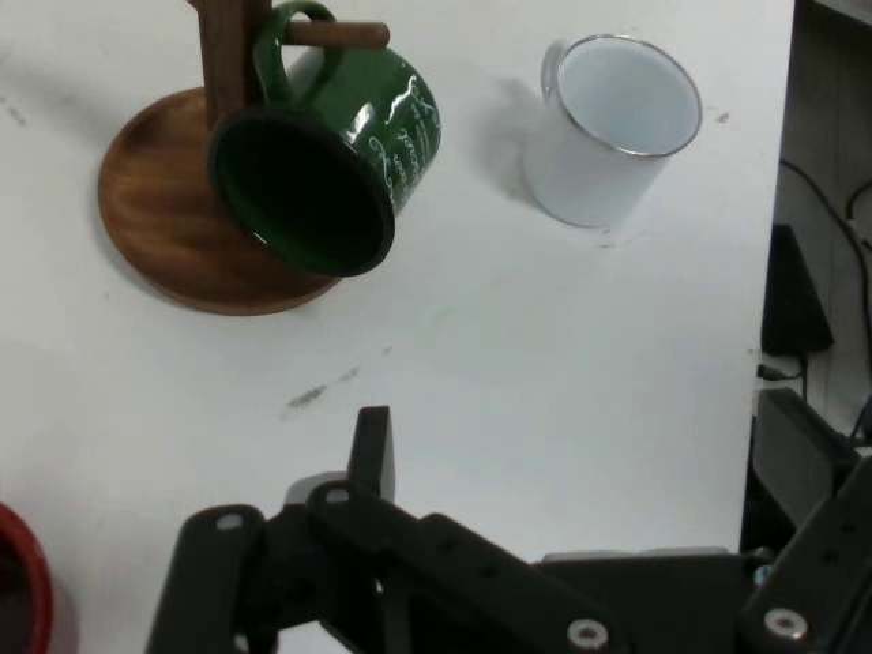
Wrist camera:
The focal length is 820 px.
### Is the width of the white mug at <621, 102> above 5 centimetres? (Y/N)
Y

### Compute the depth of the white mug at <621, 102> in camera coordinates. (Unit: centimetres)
49.0 centimetres from the camera.

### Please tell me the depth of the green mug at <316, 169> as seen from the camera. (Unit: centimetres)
39.0 centimetres, roughly.

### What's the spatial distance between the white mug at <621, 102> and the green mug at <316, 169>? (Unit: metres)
About 0.202 metres.

